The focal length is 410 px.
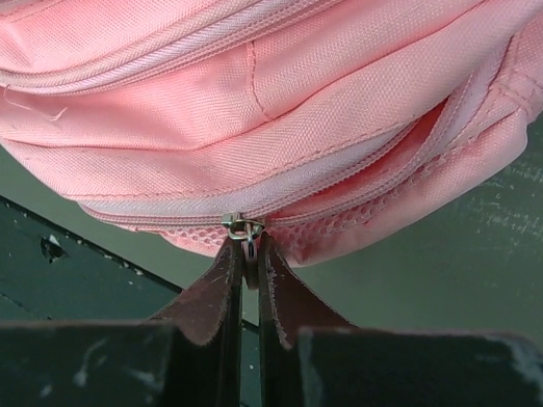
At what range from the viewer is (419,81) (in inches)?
4.22

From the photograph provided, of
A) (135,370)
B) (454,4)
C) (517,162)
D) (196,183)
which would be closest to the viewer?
(135,370)

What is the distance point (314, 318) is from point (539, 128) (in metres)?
0.137

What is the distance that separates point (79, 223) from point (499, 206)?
0.749 feet

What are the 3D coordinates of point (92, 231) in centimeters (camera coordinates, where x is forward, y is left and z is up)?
(24.7, 11.0, -1.7)

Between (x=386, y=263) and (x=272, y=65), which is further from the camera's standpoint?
(x=386, y=263)

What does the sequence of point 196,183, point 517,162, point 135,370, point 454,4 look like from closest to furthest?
point 135,370 < point 454,4 < point 196,183 < point 517,162

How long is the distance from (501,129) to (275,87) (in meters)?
0.072

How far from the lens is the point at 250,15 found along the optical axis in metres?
0.105

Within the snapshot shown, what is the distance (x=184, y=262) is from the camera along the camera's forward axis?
22.8 cm

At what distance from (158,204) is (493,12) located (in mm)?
109

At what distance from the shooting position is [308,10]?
10.7 centimetres

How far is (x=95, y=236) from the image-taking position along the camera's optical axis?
9.72 inches

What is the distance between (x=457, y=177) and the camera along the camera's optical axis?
0.436ft

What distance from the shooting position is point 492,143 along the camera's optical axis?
0.416ft

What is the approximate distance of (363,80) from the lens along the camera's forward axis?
0.359ft

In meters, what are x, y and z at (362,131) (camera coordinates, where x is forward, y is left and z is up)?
(0.112, -0.025, 0.020)

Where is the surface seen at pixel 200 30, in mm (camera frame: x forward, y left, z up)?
(109, 19, 47)

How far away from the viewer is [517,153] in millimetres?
131

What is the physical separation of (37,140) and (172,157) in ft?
0.166

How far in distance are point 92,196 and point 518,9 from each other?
0.136 m

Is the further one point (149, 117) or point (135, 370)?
point (149, 117)

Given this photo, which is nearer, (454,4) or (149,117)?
(454,4)
